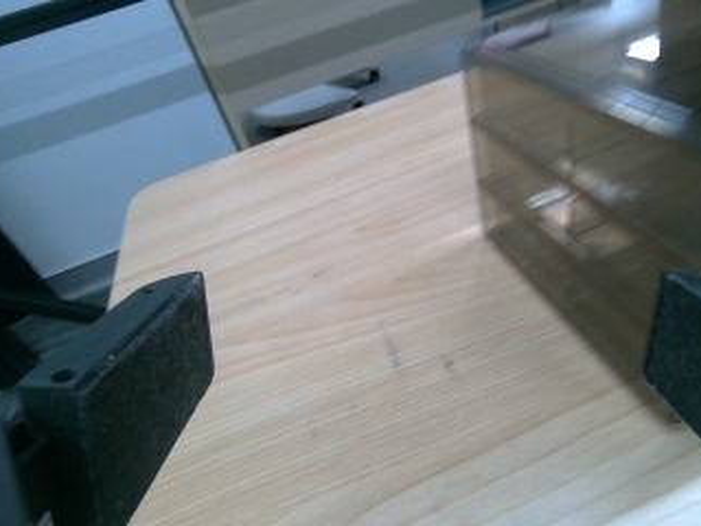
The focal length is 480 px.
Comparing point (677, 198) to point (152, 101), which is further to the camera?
point (152, 101)

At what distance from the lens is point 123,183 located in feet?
4.193

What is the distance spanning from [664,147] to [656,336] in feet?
0.171

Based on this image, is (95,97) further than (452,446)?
Yes

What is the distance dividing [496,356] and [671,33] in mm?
176

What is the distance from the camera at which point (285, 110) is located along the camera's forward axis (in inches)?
71.13

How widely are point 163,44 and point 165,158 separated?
281mm

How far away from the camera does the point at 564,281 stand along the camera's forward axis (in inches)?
7.45

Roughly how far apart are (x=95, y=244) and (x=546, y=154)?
140.7 centimetres

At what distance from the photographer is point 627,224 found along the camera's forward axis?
138 millimetres

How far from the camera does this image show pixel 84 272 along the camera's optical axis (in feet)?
4.451

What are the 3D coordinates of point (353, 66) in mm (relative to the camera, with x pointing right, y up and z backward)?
(11, 553, -1334)

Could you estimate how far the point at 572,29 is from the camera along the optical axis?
0.204 metres

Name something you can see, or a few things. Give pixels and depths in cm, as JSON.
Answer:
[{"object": "box", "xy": [610, 141], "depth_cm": 13.1}]

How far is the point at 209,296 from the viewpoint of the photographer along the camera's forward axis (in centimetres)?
28.2

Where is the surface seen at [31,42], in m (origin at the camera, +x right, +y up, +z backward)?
(-0.703, 0.487, -1.074)

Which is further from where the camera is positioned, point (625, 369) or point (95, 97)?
point (95, 97)

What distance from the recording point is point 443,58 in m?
2.008
